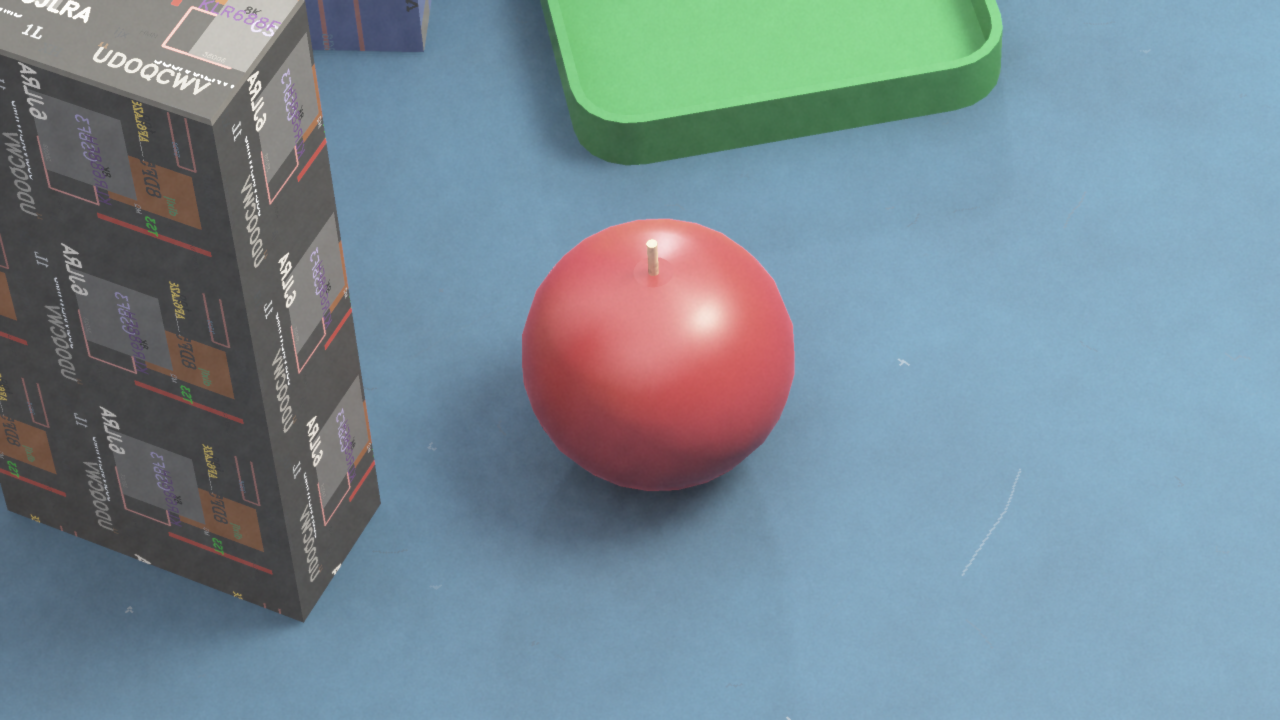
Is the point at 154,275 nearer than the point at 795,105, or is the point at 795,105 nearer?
the point at 154,275

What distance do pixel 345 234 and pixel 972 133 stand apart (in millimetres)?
167

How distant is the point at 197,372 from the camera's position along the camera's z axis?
2.788 ft

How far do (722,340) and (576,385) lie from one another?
0.04 m

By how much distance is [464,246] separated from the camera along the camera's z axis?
987mm

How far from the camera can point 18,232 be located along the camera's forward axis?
84.1 centimetres

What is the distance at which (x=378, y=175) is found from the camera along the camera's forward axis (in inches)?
39.52

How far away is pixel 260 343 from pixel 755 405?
0.425ft

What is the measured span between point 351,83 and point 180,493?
17.3 cm

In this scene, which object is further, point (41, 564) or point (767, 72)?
point (767, 72)

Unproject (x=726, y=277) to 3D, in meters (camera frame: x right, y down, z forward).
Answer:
(0.020, -0.020, 0.901)

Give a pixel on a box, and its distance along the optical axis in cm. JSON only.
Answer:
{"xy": [178, 294], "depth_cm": 83.0}

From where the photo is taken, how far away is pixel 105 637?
912 mm

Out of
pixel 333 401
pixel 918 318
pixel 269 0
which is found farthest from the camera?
pixel 918 318

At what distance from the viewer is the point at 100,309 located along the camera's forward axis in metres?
0.85

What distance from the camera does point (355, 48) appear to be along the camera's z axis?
1.03 meters

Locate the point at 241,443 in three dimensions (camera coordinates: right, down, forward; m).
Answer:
(-0.090, 0.019, 0.864)

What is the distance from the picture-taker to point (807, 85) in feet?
3.33
